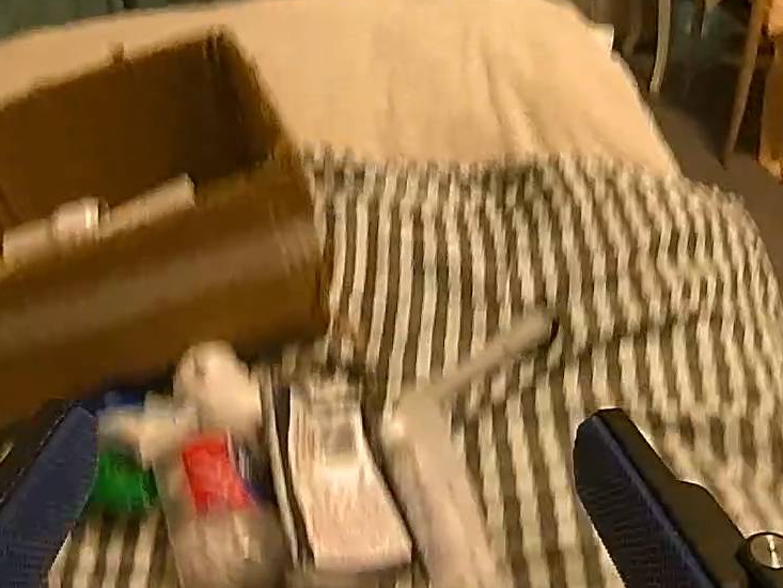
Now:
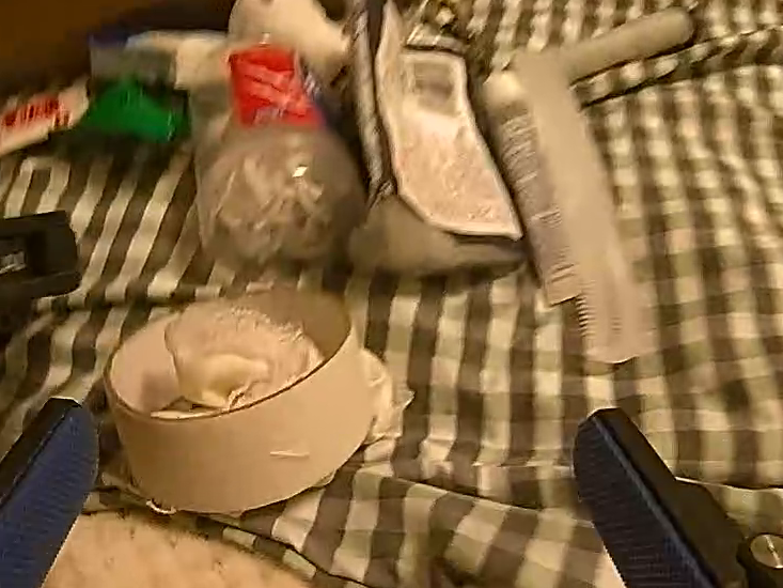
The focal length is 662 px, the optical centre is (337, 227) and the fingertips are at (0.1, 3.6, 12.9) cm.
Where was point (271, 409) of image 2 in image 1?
out of view
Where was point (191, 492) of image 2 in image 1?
out of view
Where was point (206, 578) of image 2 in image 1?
out of view
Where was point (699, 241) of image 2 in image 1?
[546, 539]
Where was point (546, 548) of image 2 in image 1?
out of view
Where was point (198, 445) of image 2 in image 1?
out of view
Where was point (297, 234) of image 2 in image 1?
[248, 577]
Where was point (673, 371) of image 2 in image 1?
out of view
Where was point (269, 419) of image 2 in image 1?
out of view
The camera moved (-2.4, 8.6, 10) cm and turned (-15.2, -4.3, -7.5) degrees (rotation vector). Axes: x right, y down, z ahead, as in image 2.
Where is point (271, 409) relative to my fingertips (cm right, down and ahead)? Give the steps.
Same point in image 1: out of view, so can't triangulate
Depth ≈ 15.7 cm
Right of the camera ≈ -1.6 cm
Down from the camera ≈ 4.5 cm
From the fingertips = (right, down, depth) - fingertips = (-1.6, 4.5, 15.7) - (0.1, 3.6, 12.9) = (-1.7, 0.9, 2.8) cm
Between the fingers? no
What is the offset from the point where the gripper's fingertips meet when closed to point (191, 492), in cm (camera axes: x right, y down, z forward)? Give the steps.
Same point in image 1: out of view, so can't triangulate
Depth ≈ 16.2 cm
Right of the camera ≈ -3.9 cm
Down from the camera ≈ 7.0 cm
From the fingertips = (right, down, depth) - fingertips = (-3.9, 7.0, 16.2) - (0.1, 3.6, 12.9) = (-4.0, 3.4, 3.3) cm
Between the fingers? no
